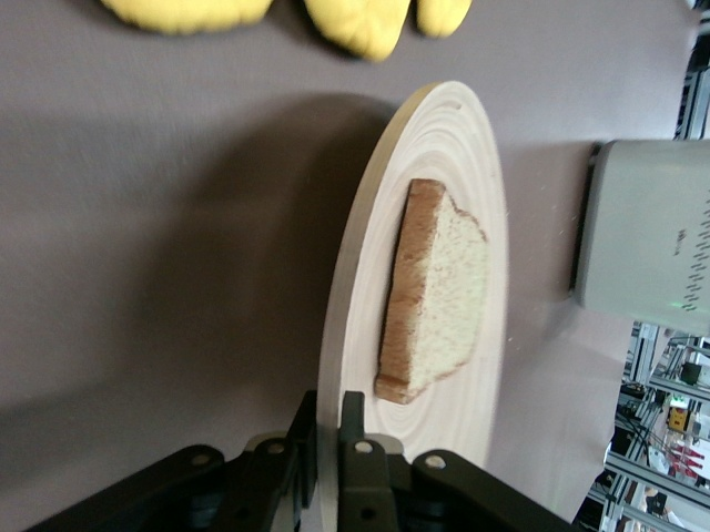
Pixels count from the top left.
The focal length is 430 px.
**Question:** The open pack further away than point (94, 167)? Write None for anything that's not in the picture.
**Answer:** None

**Question:** Range to point (449, 480), in m? Digits only.
**Answer:** 0.102

**Question:** Please compute the straight-line distance between point (407, 60) and point (456, 200). In m, please. Digits only.
**Answer:** 0.093

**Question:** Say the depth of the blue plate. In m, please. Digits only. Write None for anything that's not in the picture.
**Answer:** None

**Question:** Between point (275, 298) and the toast near (438, 293), what's the distance, in m? Digits only. Write None for anything that's not in the picture.
**Answer:** 0.088

